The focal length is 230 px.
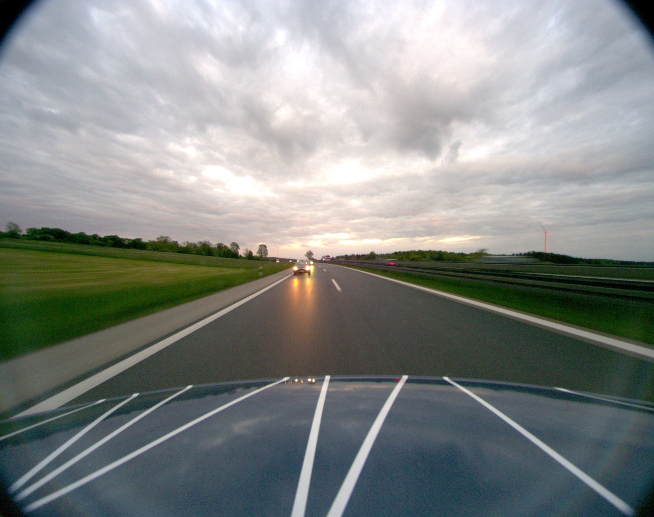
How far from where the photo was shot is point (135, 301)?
7944mm

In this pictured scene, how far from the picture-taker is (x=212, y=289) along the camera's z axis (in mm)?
11940

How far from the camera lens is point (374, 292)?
35.6 feet

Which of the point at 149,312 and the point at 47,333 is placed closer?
the point at 47,333

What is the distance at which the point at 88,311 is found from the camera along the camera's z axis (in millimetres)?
6718

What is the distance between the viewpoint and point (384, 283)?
46.1 ft

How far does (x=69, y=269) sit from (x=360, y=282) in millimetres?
24540

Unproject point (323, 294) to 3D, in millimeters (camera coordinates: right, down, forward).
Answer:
(-220, 1544, 10727)

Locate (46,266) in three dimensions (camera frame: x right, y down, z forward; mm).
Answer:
(-24471, 482, 19957)

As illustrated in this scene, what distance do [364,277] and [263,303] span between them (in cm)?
1174

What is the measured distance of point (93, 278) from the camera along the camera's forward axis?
16.5 metres

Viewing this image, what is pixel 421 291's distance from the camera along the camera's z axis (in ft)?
34.6

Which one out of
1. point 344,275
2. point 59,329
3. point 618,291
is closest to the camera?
point 59,329

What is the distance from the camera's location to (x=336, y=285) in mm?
13922

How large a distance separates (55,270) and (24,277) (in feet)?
15.9

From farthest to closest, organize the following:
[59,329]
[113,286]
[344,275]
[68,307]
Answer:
[344,275] → [113,286] → [68,307] → [59,329]

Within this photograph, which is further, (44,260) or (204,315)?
(44,260)

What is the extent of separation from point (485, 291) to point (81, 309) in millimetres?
13538

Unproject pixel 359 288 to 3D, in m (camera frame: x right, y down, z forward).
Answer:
(1.66, 1.48, 12.28)

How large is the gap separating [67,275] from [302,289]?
18.0m

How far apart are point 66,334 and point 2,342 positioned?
0.90 meters

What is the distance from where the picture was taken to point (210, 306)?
8.77 m

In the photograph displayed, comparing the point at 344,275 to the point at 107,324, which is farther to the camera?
the point at 344,275
